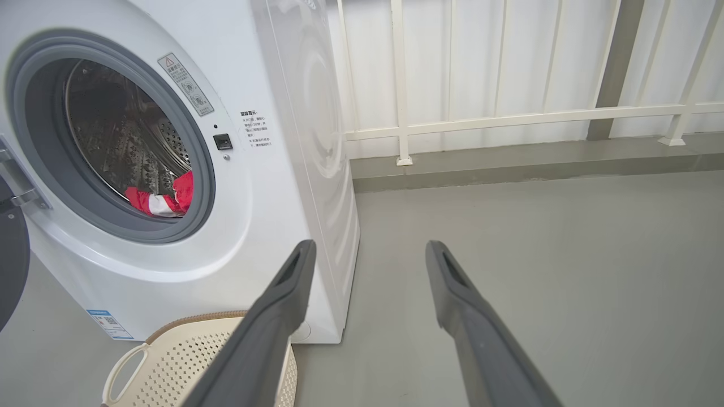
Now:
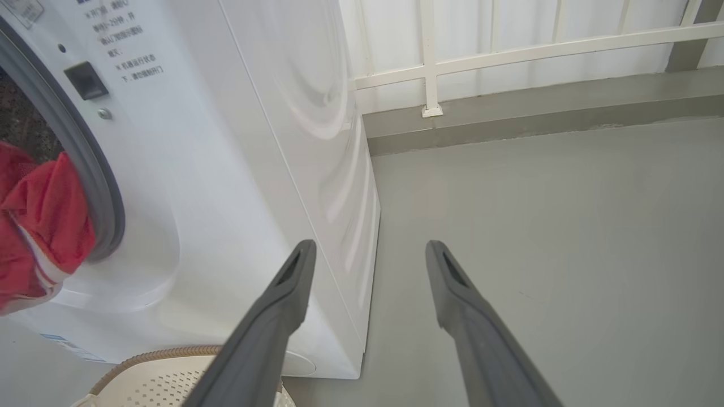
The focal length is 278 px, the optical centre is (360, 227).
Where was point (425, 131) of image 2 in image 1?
[398, 176]
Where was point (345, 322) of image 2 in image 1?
[334, 295]
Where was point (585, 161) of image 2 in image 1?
[515, 204]
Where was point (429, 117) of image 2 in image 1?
[402, 165]
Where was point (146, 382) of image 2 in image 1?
[181, 342]
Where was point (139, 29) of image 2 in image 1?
[265, 128]
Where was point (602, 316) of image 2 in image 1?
[510, 305]
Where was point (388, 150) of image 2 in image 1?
[368, 189]
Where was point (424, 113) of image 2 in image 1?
[398, 162]
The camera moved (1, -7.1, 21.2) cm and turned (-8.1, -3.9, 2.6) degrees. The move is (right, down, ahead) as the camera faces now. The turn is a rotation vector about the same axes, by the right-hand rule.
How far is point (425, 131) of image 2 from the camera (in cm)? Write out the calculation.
In image 1: (398, 176)
Lens distortion: small
Without the rotation = (398, 176) rotated by (8.1, 3.9, -2.6) degrees = (416, 131)
Parallax in x = 416 - 425 = -9 px, too small to triangulate
Depth ≈ 99.2 cm
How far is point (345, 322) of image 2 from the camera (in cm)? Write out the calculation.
In image 1: (334, 295)
Lens distortion: small
Without the rotation = (334, 295) rotated by (8.1, 3.9, -2.6) degrees = (356, 255)
Parallax in y = 255 - 322 = -67 px
Pixels from centre = 255 - 227 = 28 px
Depth = (focal length · move down - pixels from centre · move ahead) / parallax = (278 · (-7.1) - 28 · 21.2) / (-67) = (-1973.8 - 593.6) / (-67) = -2567.4 / (-67) = 38.3 cm
